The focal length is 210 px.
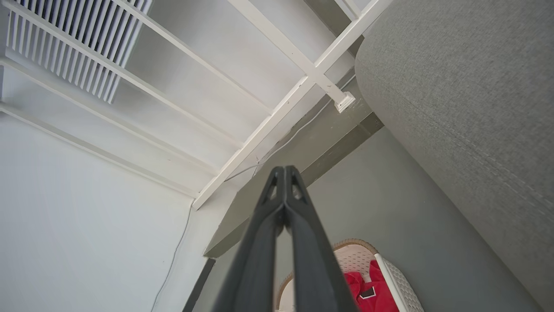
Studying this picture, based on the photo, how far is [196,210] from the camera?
1040 millimetres

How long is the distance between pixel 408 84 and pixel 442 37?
0.054 m

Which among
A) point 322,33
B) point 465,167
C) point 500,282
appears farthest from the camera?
point 322,33

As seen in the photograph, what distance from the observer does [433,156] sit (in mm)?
216

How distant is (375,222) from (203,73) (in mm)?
841

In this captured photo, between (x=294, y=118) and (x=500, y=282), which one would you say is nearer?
(x=500, y=282)

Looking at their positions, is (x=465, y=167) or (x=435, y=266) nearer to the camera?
(x=465, y=167)

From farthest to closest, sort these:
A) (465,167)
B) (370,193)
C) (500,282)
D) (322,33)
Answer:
1. (322,33)
2. (370,193)
3. (500,282)
4. (465,167)

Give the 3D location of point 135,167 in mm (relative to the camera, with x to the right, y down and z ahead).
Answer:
(-606, 55, 884)

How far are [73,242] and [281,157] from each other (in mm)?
899

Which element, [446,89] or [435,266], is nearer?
[446,89]

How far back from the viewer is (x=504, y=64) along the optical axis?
150 mm

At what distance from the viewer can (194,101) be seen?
957mm

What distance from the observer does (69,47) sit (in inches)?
24.35

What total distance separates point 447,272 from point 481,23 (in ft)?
1.280

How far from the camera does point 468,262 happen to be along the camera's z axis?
0.344 metres

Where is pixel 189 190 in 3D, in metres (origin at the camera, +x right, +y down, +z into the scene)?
(-0.413, 0.165, 0.978)

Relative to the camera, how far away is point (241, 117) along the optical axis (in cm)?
102.0

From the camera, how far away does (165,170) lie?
37.74 inches

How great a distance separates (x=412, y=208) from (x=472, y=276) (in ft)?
0.517

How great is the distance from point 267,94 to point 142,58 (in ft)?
1.739

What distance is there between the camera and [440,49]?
0.689ft

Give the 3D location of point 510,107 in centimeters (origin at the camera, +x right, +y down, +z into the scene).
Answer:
(16.3, -3.3, 14.0)
